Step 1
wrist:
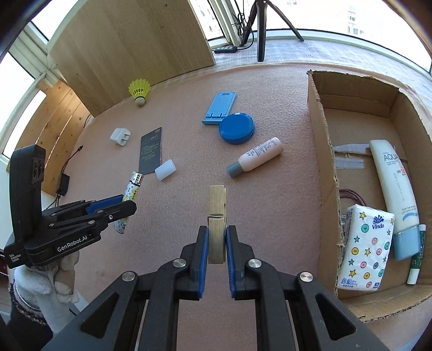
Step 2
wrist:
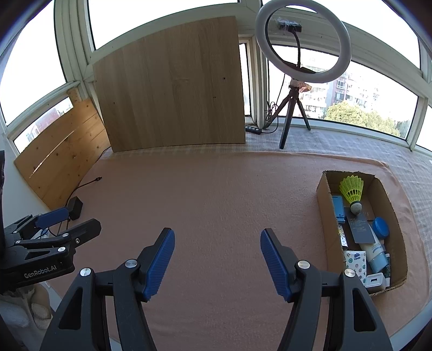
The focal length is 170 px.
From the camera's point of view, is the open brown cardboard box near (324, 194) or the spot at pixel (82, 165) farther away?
spot at pixel (82, 165)
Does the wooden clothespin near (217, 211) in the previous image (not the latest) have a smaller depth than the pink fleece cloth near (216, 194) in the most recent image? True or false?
True
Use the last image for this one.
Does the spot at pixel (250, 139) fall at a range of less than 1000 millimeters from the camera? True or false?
True
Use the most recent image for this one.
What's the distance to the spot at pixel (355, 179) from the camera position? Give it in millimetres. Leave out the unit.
267
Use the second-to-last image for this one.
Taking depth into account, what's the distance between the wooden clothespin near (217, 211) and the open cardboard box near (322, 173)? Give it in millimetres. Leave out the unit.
116
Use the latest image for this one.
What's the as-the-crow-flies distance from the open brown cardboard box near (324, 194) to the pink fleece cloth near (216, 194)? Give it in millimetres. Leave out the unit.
235
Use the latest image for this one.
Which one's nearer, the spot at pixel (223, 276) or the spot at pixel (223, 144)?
spot at pixel (223, 276)
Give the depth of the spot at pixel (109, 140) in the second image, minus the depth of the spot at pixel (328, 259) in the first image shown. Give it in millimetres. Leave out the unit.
494
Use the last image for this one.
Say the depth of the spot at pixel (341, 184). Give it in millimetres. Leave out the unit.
297
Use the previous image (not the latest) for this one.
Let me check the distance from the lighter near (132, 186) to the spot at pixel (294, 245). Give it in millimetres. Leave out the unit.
185
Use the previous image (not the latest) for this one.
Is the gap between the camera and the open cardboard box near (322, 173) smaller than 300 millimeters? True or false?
True
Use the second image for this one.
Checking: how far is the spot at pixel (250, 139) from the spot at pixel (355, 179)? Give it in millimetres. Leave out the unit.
341
